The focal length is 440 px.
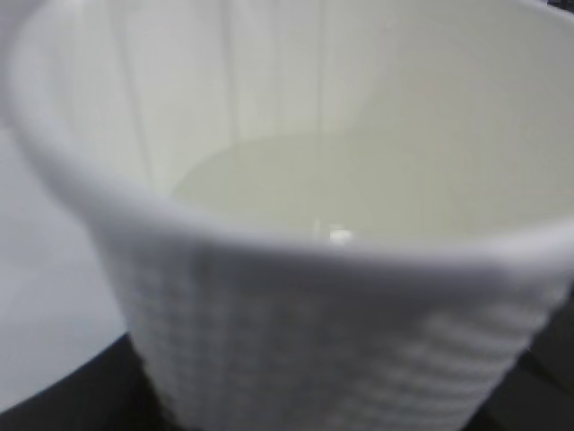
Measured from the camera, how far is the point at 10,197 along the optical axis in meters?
0.553

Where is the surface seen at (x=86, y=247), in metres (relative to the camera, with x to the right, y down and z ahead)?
(-0.216, 0.050, 0.478)

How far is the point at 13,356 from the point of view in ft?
1.196

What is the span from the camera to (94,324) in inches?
15.42

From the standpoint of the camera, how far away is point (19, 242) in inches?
19.02

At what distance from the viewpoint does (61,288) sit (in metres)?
0.427

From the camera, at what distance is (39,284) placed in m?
0.432

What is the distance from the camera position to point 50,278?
0.439 m

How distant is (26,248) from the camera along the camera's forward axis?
47.5cm

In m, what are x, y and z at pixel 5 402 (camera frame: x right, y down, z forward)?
(-0.210, 0.151, 0.332)

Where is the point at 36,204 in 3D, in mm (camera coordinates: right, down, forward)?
(-305, 4, 541)

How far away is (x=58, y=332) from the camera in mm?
384
